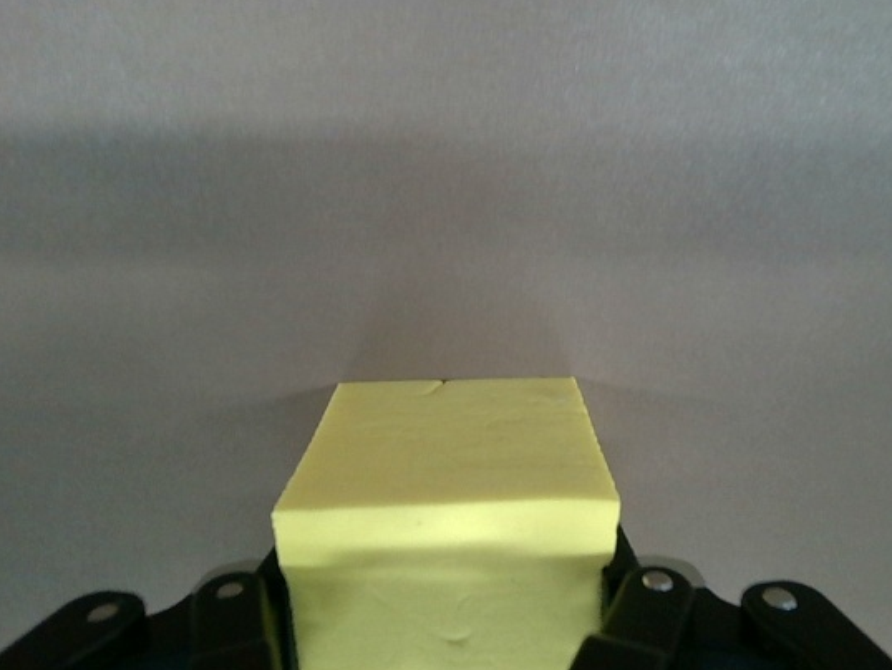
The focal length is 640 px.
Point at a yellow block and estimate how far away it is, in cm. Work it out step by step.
Pixel: (448, 513)
Edge pixels: (274, 529), (615, 529)
Size in pixels = 615 - 274 = 341 px
Physical size ≈ 6.0 cm
Depth = focal length × physical size / size in pixels = 640 × 6.0 / 341 = 11.3 cm
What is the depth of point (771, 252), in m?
0.165
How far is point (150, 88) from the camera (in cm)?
14.9
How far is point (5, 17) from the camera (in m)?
0.144
